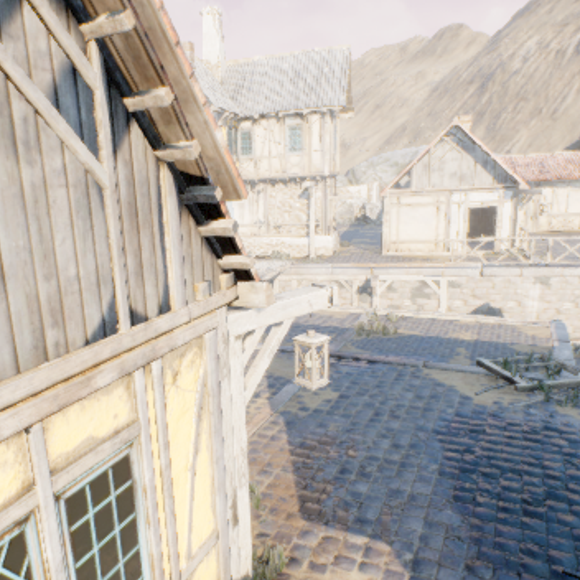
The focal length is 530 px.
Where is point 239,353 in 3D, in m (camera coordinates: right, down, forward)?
(-0.46, 0.57, 4.61)

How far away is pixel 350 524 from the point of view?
6.22m

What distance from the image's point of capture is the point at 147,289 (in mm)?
3420

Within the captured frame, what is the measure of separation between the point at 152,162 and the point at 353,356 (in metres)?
9.16

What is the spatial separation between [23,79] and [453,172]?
2517cm

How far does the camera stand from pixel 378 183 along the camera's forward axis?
4504 cm

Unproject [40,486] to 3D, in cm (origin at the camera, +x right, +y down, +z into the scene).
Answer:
(-129, 102, 253)

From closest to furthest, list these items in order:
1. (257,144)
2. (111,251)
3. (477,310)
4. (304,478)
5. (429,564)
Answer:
(111,251), (429,564), (304,478), (477,310), (257,144)

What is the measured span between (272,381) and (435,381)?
3.17m

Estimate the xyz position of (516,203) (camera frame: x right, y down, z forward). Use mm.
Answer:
(9915, -3772, 25477)

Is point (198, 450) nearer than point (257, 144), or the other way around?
point (198, 450)

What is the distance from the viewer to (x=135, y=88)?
3113 mm

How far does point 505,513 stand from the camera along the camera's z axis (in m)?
6.53

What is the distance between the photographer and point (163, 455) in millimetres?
3569

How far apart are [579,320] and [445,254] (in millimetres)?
6318

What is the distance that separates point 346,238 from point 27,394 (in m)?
33.2

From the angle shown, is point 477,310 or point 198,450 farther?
point 477,310

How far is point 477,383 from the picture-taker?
34.7 feet

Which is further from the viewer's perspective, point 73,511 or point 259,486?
point 259,486

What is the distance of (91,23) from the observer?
2.74m

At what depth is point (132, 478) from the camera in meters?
3.31

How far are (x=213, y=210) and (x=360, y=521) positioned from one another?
14.3 ft

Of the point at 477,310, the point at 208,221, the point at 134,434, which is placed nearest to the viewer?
the point at 134,434
